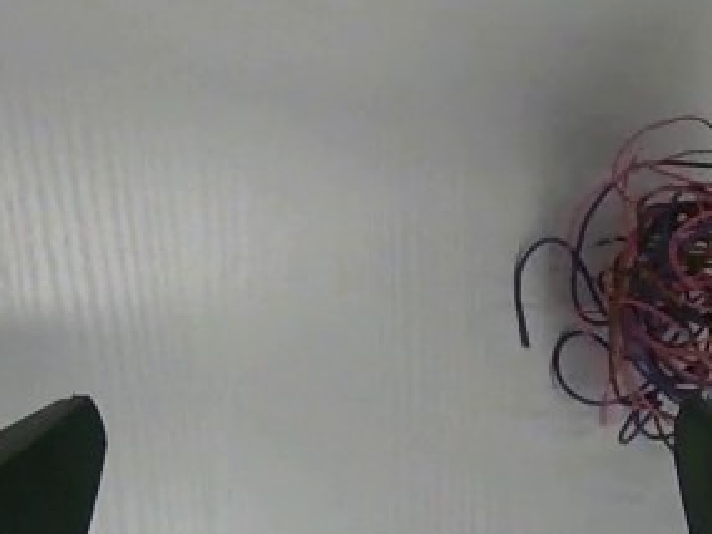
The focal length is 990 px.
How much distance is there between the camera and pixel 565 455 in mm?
358

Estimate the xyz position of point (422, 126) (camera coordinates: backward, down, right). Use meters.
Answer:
(-0.318, -0.045, 0.020)

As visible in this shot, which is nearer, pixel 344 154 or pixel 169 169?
pixel 169 169

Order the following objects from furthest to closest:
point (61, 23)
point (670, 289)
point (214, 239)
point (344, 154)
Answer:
point (670, 289) → point (344, 154) → point (214, 239) → point (61, 23)

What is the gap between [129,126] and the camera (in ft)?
0.873

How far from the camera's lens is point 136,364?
0.269m

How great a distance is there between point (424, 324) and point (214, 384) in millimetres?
76

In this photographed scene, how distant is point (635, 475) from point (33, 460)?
0.988ft

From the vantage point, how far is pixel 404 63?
1.031 feet

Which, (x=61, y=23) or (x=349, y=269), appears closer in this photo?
(x=61, y=23)

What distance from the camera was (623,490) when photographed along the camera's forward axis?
1.234ft

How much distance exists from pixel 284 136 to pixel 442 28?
70 millimetres

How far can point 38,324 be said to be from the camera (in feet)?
0.835

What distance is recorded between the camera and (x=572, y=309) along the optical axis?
0.356 meters

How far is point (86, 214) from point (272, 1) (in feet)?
0.273

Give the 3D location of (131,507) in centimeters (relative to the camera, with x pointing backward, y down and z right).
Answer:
(-26.9, 6.6, -6.3)

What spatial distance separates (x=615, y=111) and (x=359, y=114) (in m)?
0.113

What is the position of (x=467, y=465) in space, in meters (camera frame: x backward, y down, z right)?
(-0.333, 0.068, 0.036)

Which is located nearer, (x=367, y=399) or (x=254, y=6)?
(x=254, y=6)

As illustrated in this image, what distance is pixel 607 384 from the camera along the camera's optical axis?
0.365m

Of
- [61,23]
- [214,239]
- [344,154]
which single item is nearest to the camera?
[61,23]

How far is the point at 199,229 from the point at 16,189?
0.050 m

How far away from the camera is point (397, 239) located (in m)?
0.314
